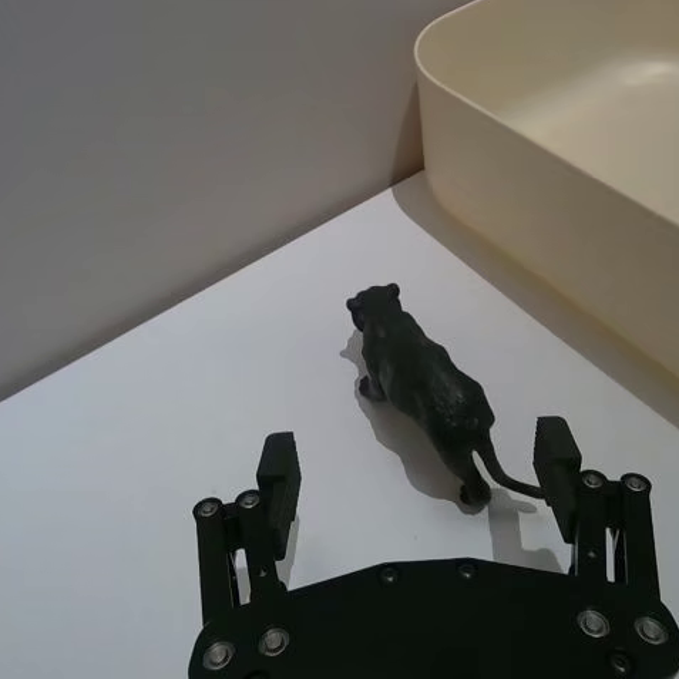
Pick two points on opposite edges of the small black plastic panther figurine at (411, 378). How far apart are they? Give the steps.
Physical size: about 9.1 cm
Edge pixels: (346, 301), (502, 487)
Size in the image = sqrt((502 - 346)^2 + (487 - 301)^2) = 243 px
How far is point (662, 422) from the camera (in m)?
0.224
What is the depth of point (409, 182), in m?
0.327
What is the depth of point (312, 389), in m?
0.239
